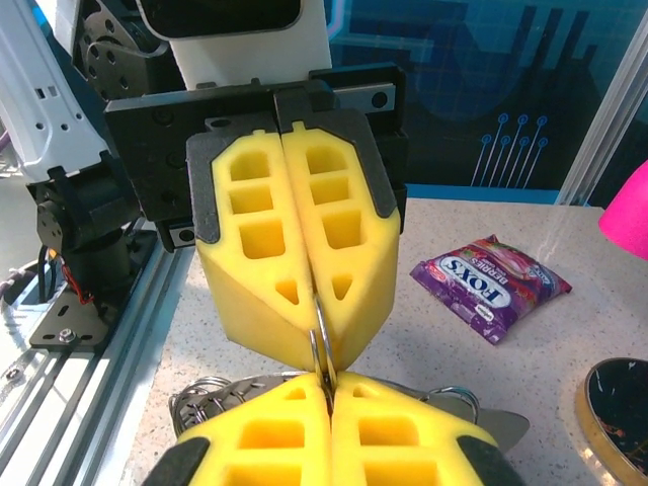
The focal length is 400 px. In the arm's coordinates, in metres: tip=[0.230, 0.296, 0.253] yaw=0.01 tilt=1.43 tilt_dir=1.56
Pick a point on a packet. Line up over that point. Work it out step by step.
Packet: at (491, 284)
Where the gripper would land: (331, 394)
Error right in the image ≈ 0.220 m
Error up in the image ≈ 0.310 m
Image right, in the arm's axes = (cos(yaw), sin(yaw)) = (cos(0.01), sin(0.01)) = (1.000, 0.010)
Image up, in the arm's axes = (-sin(yaw), cos(yaw)) = (-0.010, 1.000)
Move = error right × image right + error up × image up = 0.220 × (1.000, 0.010) + 0.310 × (-0.010, 1.000) = (0.217, 0.312) m
Goal = tip + move = (0.230, 0.296) + (0.217, 0.312) = (0.447, 0.608) m
Distance to move = √(0.217² + 0.312²) = 0.380 m
Already lined up (within 0.02 m)? 0.380 ≥ 0.02, so no
